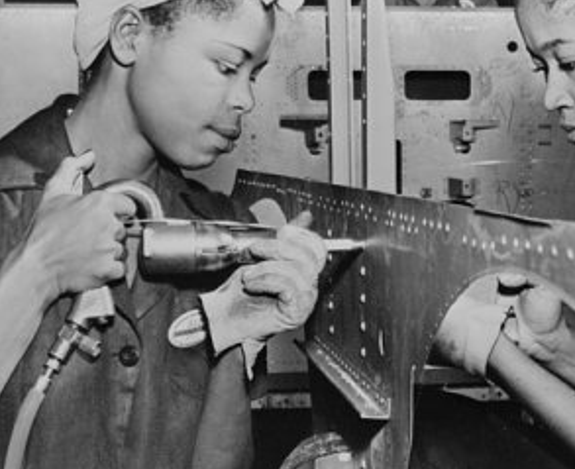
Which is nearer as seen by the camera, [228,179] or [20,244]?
[20,244]

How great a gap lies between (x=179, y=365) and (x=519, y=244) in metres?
0.60

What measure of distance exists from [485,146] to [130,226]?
0.44 m

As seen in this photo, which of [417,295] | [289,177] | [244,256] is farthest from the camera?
[289,177]

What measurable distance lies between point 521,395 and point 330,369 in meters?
0.30

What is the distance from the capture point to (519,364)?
0.93m

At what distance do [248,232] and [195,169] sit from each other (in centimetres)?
18

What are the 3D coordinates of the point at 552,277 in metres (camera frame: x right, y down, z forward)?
(0.19, 0.03, 0.75)

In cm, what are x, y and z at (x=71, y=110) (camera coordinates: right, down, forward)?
(-24, -14, 121)

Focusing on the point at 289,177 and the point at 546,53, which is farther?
the point at 289,177

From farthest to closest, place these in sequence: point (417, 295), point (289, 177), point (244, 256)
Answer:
point (289, 177) > point (244, 256) > point (417, 295)

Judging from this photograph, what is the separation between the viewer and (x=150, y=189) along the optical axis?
1197 mm

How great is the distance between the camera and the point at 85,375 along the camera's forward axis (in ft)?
4.02

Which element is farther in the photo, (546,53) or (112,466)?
(112,466)

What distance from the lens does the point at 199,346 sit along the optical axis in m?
1.26

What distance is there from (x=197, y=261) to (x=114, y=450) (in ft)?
0.91

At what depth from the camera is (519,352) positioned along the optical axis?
36.6 inches

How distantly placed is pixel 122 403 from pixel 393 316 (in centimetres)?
41

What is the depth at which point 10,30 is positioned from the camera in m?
1.42

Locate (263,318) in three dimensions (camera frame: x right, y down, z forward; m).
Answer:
(-0.03, 0.09, 1.19)

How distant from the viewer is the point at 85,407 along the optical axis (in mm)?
1236

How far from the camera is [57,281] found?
115cm

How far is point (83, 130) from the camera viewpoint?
1200 millimetres
